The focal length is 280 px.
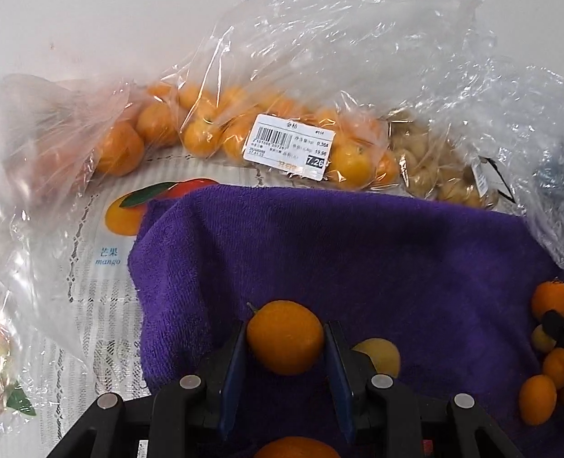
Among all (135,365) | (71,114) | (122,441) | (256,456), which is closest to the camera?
(122,441)

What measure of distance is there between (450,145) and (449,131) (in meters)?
0.014

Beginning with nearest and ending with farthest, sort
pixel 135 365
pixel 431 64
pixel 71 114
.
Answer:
pixel 135 365 < pixel 71 114 < pixel 431 64

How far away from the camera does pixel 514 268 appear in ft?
0.598

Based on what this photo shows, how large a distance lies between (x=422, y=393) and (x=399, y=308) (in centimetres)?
5.1

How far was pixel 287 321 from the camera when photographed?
0.105 meters

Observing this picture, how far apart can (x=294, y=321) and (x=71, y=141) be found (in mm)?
168

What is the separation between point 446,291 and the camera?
0.159 metres

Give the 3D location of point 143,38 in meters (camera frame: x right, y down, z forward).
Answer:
(-0.129, -0.185, 0.195)

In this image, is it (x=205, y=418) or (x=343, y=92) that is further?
(x=343, y=92)

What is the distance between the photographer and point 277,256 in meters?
0.146

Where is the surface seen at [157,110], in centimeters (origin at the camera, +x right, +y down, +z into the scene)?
(-9.8, -9.6, 19.3)

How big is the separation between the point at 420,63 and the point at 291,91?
0.402ft

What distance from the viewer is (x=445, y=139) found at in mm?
202

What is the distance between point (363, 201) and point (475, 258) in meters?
0.114

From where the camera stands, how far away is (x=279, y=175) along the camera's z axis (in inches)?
7.71

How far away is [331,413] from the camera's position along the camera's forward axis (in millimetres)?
108

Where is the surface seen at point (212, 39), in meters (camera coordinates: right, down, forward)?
(-0.053, -0.147, 0.174)

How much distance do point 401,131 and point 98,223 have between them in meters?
0.244

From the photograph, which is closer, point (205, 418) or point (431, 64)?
point (205, 418)

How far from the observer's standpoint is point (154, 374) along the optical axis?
0.081m

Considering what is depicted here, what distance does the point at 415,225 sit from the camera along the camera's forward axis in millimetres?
161

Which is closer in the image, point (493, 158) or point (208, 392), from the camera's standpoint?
point (208, 392)
